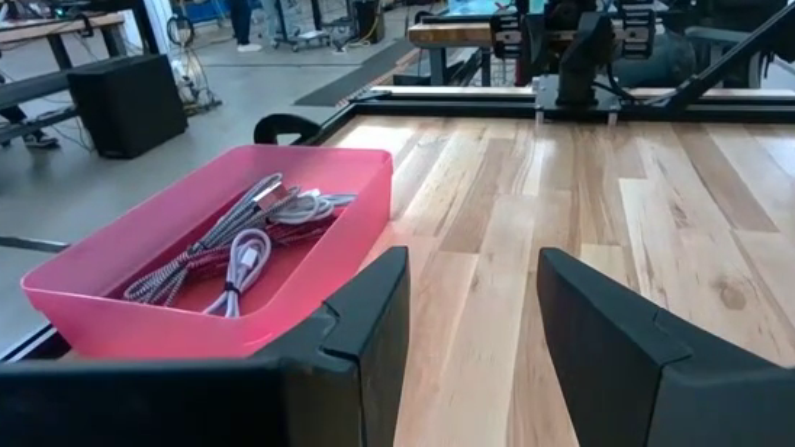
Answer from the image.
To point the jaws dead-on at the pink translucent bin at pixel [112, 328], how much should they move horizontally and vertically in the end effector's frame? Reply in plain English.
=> To line the gripper up with the pink translucent bin at pixel [112, 328] in its own frame, it should move 8.7 in left and 5.0 in down.
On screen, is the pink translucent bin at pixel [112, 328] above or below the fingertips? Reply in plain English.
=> The pink translucent bin at pixel [112, 328] appears below the fingertips in the photo.
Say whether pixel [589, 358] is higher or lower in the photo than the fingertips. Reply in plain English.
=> Pixel [589, 358] is lower in the photo.
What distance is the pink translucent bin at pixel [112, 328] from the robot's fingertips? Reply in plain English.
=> Measured at the fingertips, my distance to the pink translucent bin is 11.7 in.
